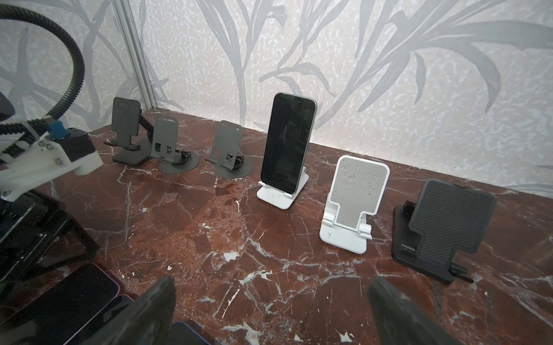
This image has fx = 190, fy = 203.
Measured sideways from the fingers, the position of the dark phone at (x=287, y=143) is 2.5 cm to the right.
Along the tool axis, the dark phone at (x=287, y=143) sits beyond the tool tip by 23.9 cm.
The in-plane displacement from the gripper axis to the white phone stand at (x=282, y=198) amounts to 2.0 cm to the right and 10.3 cm down.
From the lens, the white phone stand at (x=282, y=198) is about 34.6 cm away.
